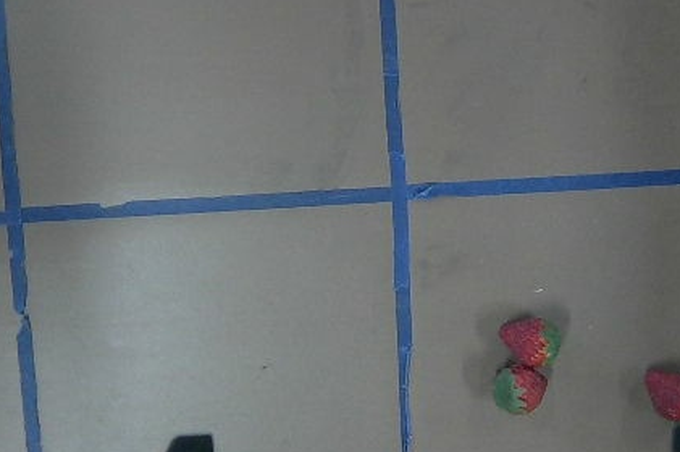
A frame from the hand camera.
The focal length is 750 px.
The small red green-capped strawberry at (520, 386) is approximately 1.2 inches in width.
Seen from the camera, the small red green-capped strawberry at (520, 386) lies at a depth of 18.4 inches.
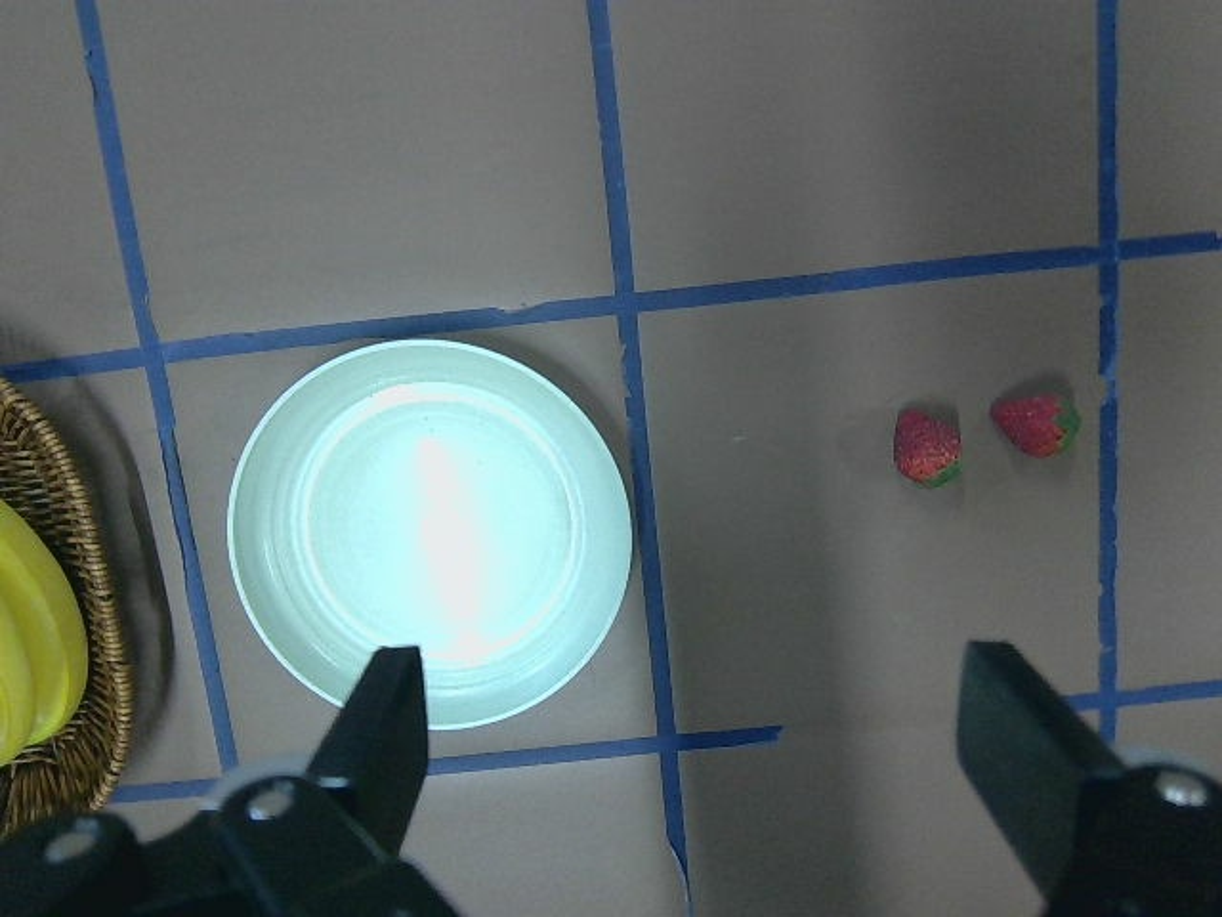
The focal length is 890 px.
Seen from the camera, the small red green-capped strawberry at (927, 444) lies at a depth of 17.0 inches.
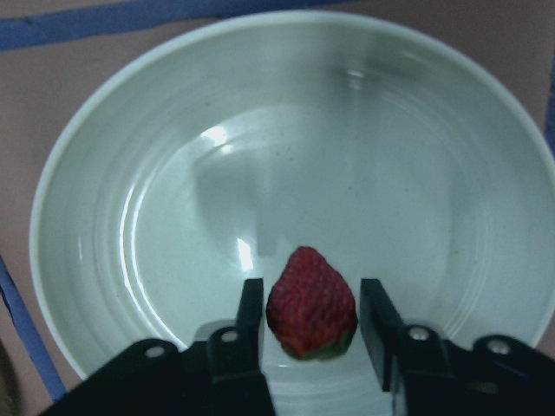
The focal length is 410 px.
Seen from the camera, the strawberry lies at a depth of 5.2 inches.
